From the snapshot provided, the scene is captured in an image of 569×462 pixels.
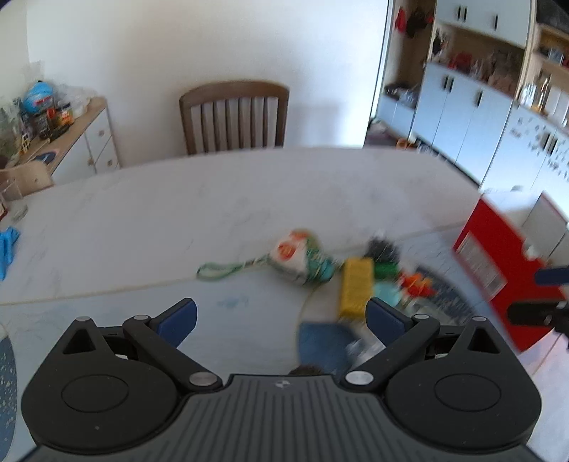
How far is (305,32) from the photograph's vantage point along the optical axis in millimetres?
890

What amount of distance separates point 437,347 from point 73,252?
1.403ft

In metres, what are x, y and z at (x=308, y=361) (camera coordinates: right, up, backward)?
(0.026, -0.120, -0.237)

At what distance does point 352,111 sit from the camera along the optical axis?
123.8 cm

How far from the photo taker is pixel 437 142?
2.08m

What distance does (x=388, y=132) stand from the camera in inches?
105.48

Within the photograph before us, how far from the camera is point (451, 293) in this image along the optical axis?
0.982 feet

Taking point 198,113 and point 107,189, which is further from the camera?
point 198,113

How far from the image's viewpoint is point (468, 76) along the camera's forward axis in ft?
4.94

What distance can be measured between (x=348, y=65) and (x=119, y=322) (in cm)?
130.7

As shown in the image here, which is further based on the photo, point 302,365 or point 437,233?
point 437,233

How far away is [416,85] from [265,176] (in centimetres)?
265.7

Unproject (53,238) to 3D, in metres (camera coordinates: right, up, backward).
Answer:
(-0.376, -0.002, -0.319)

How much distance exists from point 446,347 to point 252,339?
0.20m

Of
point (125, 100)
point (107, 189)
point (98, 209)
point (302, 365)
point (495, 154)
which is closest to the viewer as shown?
point (302, 365)

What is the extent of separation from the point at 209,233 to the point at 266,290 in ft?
0.39

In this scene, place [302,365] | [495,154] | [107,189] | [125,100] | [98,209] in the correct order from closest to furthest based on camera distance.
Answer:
[302,365]
[98,209]
[107,189]
[125,100]
[495,154]

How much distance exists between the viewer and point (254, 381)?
0.06 meters

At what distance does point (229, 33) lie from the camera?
812 mm

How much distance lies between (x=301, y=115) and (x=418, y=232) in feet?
3.24

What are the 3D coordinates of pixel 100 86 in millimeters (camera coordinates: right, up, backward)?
(-732, 606, -762)

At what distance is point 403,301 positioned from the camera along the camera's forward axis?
281 mm

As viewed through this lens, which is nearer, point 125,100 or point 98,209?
point 98,209
